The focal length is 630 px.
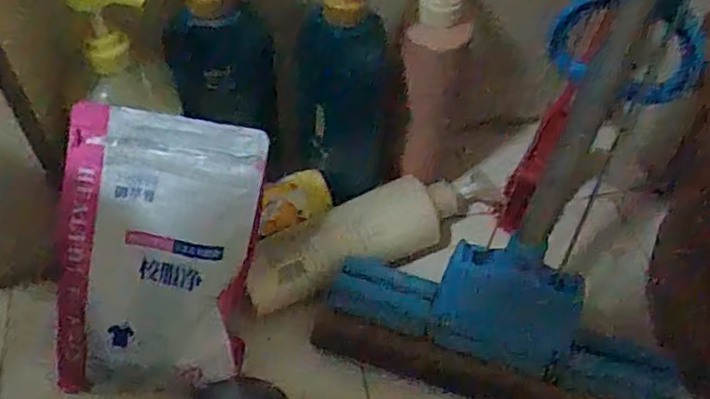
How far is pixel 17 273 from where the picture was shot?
54.5cm

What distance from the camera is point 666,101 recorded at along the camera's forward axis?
1.696ft

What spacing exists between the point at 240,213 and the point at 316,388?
0.561 feet

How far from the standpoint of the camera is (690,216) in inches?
23.39

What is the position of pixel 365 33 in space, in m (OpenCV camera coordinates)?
(0.008, -0.128, 0.482)

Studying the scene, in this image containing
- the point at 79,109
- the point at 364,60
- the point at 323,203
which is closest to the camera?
the point at 79,109

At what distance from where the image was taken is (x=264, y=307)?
538 mm

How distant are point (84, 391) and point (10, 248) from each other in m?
0.136

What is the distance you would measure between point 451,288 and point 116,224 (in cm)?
26.8

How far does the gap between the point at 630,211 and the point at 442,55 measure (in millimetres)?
241

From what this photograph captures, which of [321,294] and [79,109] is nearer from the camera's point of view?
[79,109]

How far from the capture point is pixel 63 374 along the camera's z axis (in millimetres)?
507

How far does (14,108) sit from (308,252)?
254 mm

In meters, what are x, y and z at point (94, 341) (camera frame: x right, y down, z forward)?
(-0.208, 0.114, 0.500)

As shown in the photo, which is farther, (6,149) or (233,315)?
(233,315)

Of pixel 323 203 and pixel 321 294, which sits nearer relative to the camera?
pixel 321 294

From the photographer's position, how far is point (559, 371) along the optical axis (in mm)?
492

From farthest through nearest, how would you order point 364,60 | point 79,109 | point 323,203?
1. point 323,203
2. point 364,60
3. point 79,109

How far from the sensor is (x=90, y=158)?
474 millimetres

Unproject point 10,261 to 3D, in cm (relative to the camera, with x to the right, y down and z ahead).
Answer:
(-29.6, 5.3, 53.7)

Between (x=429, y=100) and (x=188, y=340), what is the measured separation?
31.0 cm

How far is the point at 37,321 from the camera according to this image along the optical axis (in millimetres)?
568

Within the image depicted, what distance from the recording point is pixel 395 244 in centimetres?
57.6
